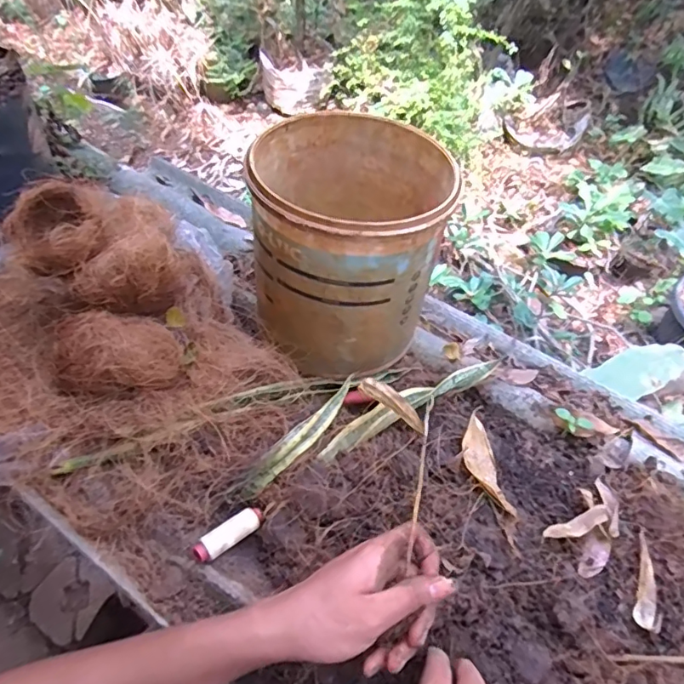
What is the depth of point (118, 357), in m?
0.426
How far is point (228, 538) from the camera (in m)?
0.409
